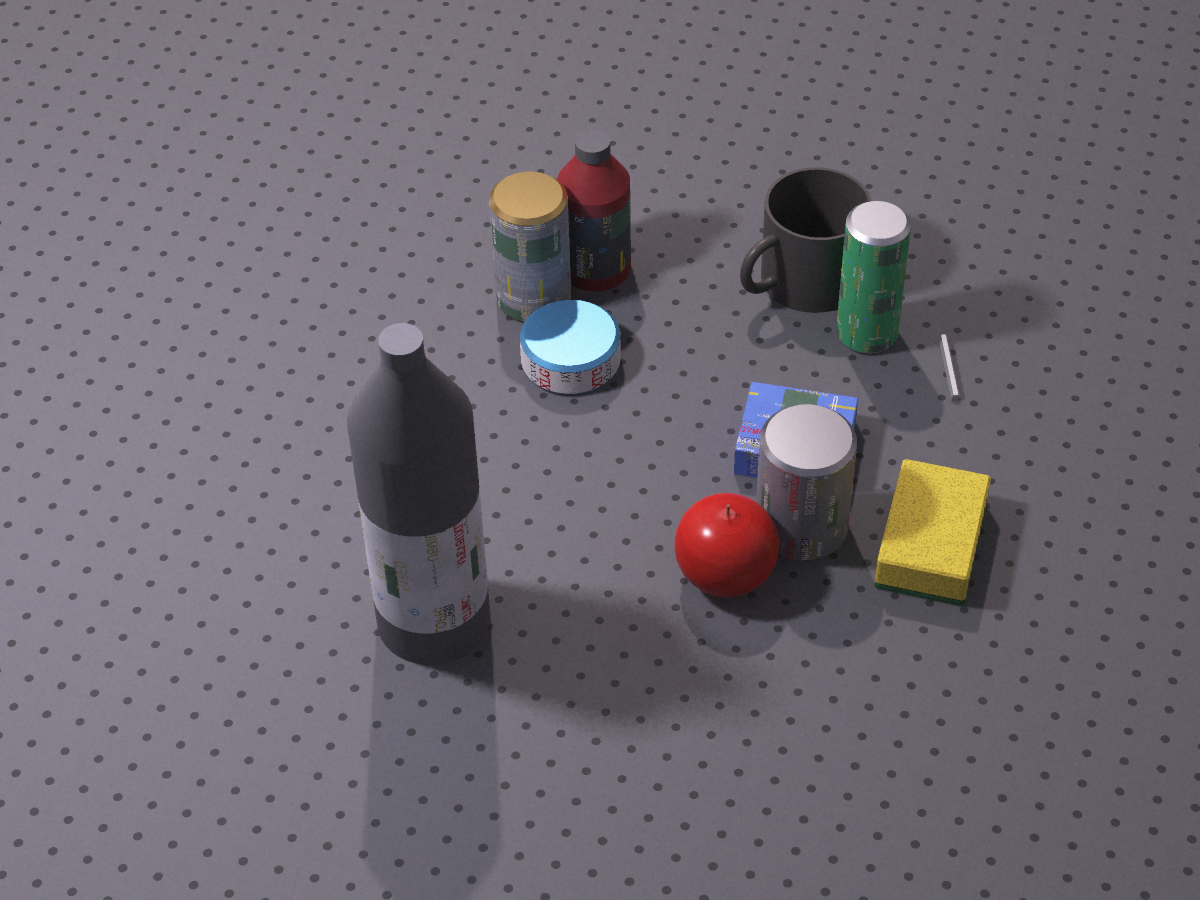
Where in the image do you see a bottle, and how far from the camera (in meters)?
(420,504), 1.574 meters

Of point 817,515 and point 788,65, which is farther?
point 788,65

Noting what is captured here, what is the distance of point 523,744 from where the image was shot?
1.67 metres

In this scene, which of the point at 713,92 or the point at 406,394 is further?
the point at 713,92

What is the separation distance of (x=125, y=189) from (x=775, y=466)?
0.73 m

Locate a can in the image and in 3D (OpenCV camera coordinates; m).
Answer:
(807, 479), at (0.156, 0.022, 1.697)

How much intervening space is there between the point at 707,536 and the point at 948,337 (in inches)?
13.99

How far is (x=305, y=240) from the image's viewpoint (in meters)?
2.03

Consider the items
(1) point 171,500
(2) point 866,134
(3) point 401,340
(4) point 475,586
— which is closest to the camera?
(3) point 401,340

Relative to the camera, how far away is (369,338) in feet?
6.38

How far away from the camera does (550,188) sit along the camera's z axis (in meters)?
1.89

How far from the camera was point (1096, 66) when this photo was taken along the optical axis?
2171 mm

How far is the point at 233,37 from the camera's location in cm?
222.2

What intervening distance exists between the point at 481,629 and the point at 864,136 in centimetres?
67.1

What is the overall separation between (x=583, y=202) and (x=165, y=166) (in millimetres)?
440

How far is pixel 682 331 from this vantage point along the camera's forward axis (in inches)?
76.59

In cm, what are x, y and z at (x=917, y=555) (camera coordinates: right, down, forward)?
(24.4, 8.1, 173.3)

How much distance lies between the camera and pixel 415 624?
1.68 metres

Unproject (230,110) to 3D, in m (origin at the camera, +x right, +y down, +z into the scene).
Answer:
(-0.352, -0.324, 2.149)
